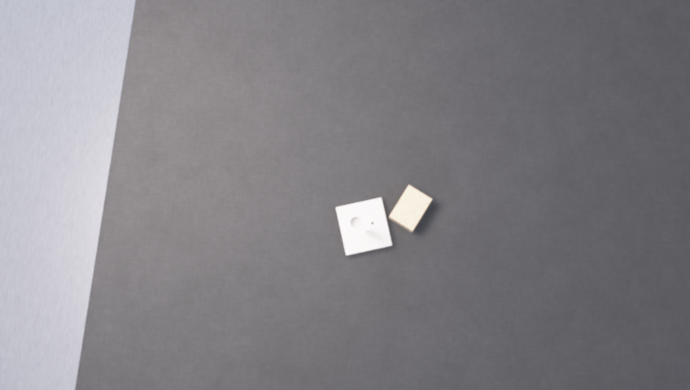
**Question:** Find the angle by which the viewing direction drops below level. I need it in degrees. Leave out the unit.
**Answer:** 82

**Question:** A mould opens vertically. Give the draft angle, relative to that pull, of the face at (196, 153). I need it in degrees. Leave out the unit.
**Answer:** 90

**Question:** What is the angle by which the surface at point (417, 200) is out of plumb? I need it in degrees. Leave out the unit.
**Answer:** 90

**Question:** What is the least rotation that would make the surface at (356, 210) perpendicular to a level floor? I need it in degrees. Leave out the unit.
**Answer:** 90

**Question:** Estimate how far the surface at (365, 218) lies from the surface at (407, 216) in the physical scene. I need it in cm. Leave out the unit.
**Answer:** 6

